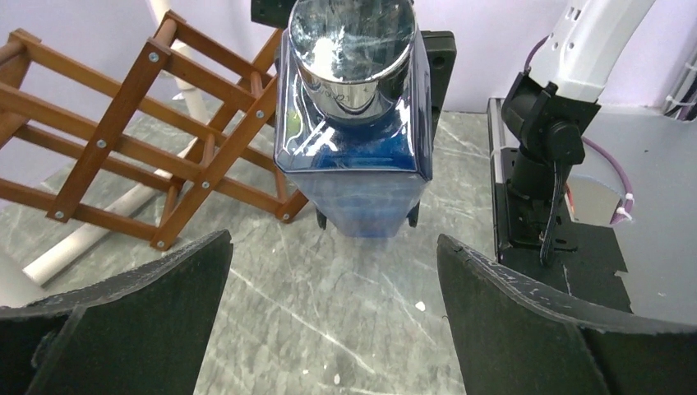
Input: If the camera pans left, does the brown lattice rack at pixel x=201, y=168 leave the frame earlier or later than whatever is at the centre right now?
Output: Later
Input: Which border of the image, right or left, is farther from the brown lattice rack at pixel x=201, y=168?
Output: Right
